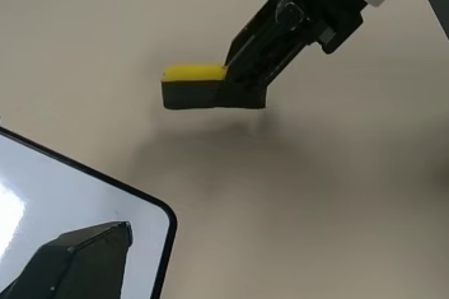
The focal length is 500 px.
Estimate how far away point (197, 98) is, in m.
0.312
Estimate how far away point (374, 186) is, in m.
0.295
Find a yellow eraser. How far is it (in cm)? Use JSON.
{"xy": [182, 73], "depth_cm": 31.0}
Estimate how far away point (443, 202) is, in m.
0.281
